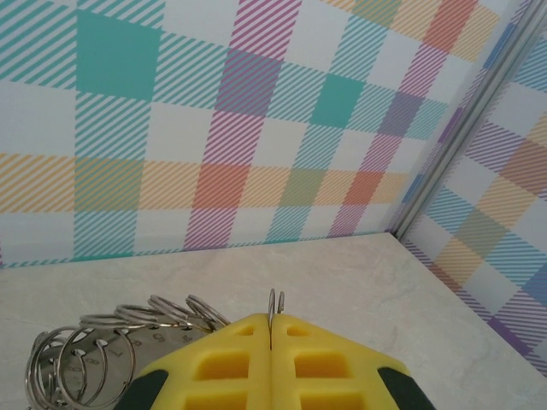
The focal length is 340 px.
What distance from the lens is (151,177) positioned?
50.3 centimetres

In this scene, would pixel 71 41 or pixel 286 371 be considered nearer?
pixel 286 371

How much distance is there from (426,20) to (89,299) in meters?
0.689

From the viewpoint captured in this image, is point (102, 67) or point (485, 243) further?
point (485, 243)

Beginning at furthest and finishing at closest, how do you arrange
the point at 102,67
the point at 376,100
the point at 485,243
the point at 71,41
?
the point at 485,243 > the point at 376,100 > the point at 102,67 > the point at 71,41

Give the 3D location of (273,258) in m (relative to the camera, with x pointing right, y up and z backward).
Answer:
(0.009, -0.102, -0.655)

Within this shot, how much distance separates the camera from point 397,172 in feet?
2.583

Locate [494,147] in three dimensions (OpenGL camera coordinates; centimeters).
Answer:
(50.1, 13.1, -73.8)

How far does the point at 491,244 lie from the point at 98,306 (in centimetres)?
79.1

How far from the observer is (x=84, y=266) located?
50.0 centimetres

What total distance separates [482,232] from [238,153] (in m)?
0.599

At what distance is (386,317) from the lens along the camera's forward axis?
611 millimetres

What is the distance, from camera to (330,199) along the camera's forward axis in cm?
72.9

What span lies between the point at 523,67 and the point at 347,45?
43.8 centimetres

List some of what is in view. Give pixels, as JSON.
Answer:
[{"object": "keyring", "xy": [85, 363]}]

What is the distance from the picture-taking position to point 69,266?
492mm

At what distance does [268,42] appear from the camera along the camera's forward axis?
0.464m

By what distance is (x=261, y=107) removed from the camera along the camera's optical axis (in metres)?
0.520
